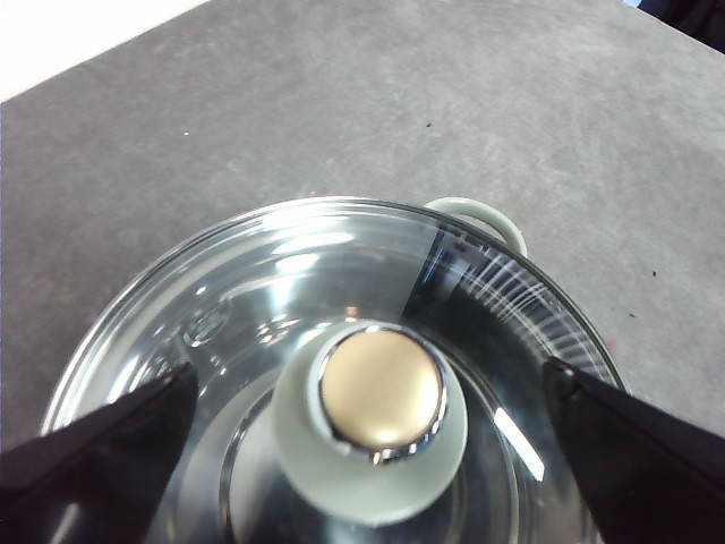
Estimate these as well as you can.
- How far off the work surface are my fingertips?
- The drop is 22.2 centimeters.
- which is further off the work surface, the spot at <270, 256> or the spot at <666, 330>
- It's the spot at <270, 256>.
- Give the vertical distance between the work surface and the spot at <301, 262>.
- It's 11.5 centimeters up.
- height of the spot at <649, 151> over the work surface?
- It's 0.0 centimeters up.
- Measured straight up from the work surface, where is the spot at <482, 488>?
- Its height is 4.9 centimeters.
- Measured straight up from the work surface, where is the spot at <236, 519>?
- It's 3.8 centimeters up.
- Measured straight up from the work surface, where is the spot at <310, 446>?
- It's 17.2 centimeters up.
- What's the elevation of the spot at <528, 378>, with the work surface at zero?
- It's 9.9 centimeters up.
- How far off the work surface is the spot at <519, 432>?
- It's 7.3 centimeters up.
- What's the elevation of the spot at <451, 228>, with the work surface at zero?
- Its height is 13.4 centimeters.
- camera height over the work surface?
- The camera is at 34.9 centimeters.
